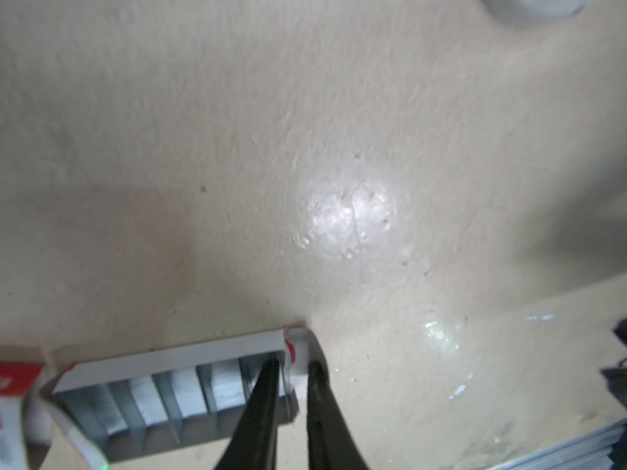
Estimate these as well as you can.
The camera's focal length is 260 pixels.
Q: Compute the depth of point 281,270 in camera coordinates.
A. 0.08 m B. 0.19 m C. 0.13 m
A: A
Q: Compute the depth of point 161,132 in camera coordinates.
A. 0.22 m B. 0.06 m C. 0.11 m
A: B
Q: Compute the depth of point 274,248 in camera coordinates.
A. 0.08 m B. 0.04 m
A: A
Q: Compute the depth of point 493,347 in camera coordinates.
A. 0.13 m B. 0.03 m C. 0.06 m
A: A
